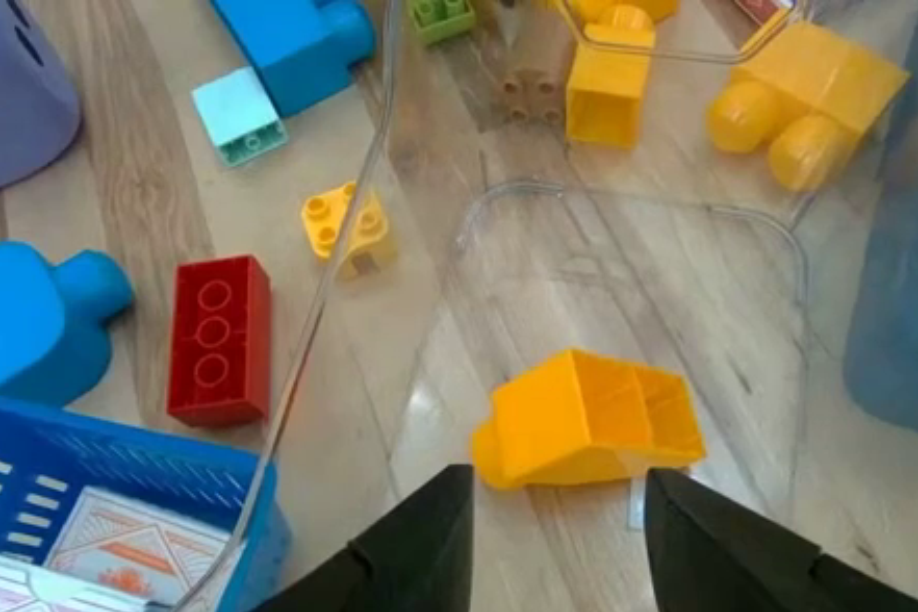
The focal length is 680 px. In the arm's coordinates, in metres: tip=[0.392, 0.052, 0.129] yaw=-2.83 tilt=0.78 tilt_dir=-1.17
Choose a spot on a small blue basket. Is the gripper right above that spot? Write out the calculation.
Small blue basket: at (13, 459)
Spot straight below the gripper: (564, 594)
Offset right in the picture ≈ -0.189 m
Offset up in the picture ≈ 0.041 m
Picture right, in the arm's axes = (cos(yaw), sin(yaw)) = (cos(-2.83), sin(-2.83)) = (-0.952, -0.307)
Picture up, in the arm's axes = (-sin(yaw), cos(yaw)) = (0.307, -0.952)
Move = offset right · picture right + offset up · picture up = -0.189 · (-0.952, -0.307) + 0.041 · (0.307, -0.952) = (0.193, 0.019) m
Target = tip + move = (0.392, 0.052) + (0.193, 0.019) = (0.585, 0.071) m
Distance to move = √(0.193² + 0.019²) = 0.194 m
Lined up (within 0.02 m)? 0.194 ≥ 0.02, so no
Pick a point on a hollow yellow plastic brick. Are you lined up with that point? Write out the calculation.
Hollow yellow plastic brick: at (592, 423)
Spot straight below the gripper: (564, 594)
Offset right in the picture ≈ 0.009 m
Offset up in the picture ≈ 0.041 m
Picture right, in the arm's axes = (cos(yaw), sin(yaw)) = (cos(-2.83), sin(-2.83)) = (-0.952, -0.307)
Picture up, in the arm's axes = (-sin(yaw), cos(yaw)) = (0.307, -0.952)
Move = offset right · picture right + offset up · picture up = 0.009 · (-0.952, -0.307) + 0.041 · (0.307, -0.952) = (0.004, -0.042) m
Target = tip + move = (0.392, 0.052) + (0.004, -0.042) = (0.396, 0.010) m
Distance to move = √(0.004² + (-0.042)²) = 0.042 m
Lined up (within 0.02 m)? 0.042 ≥ 0.02, so no
